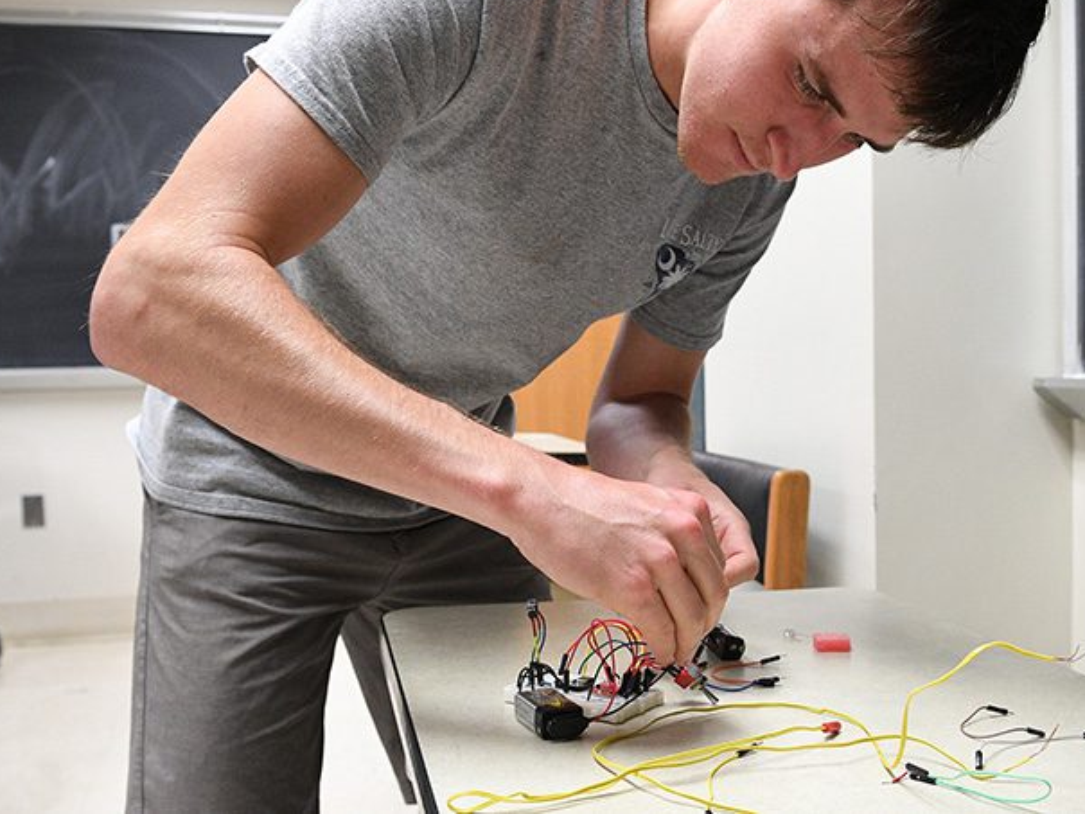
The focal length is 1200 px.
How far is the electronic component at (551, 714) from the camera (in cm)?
75.9
